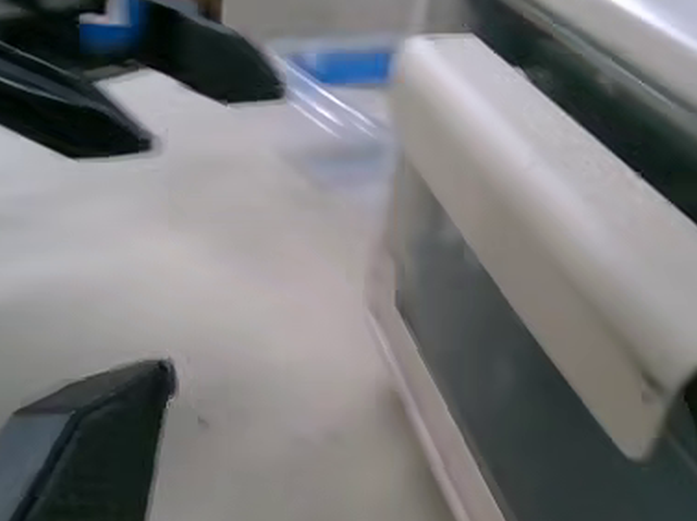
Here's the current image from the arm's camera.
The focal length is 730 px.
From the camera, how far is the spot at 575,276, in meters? It's about 0.110 m away.
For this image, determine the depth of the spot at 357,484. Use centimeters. About 28.2 cm from the camera.
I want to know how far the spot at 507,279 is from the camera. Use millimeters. Looks like 134 mm.
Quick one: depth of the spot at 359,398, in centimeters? Its depth is about 32.4 cm.
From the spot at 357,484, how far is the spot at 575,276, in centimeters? Close to 19.4 cm.
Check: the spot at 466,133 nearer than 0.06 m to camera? No.
